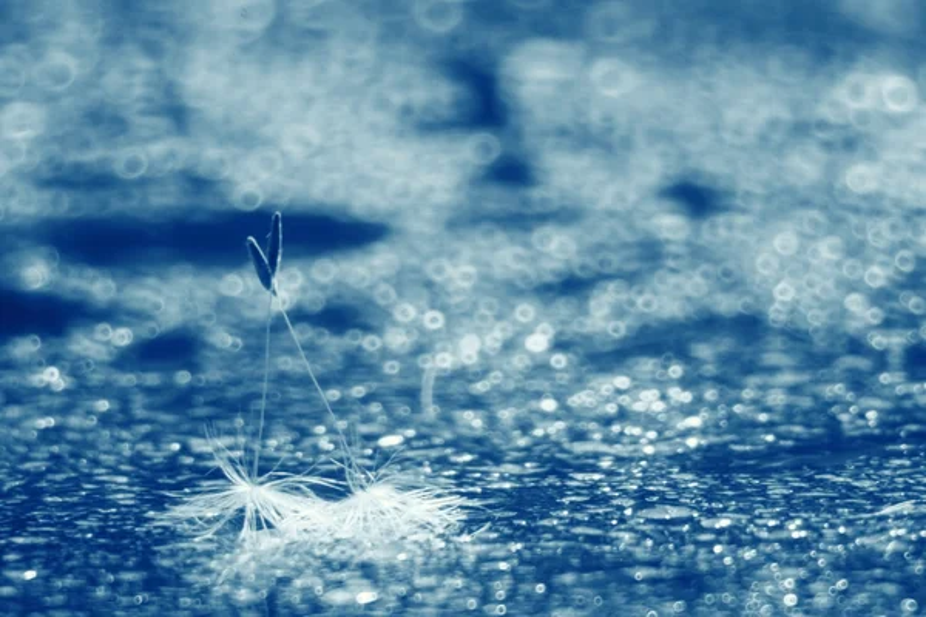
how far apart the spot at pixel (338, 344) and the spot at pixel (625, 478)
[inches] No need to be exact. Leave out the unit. 1
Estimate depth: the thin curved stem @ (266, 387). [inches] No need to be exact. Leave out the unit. 4
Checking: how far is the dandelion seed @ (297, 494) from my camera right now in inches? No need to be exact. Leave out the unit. 4
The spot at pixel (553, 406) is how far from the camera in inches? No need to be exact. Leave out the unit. 4
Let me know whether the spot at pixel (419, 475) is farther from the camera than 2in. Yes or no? Yes
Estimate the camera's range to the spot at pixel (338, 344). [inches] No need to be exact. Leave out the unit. 5
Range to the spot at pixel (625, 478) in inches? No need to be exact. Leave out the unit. 4
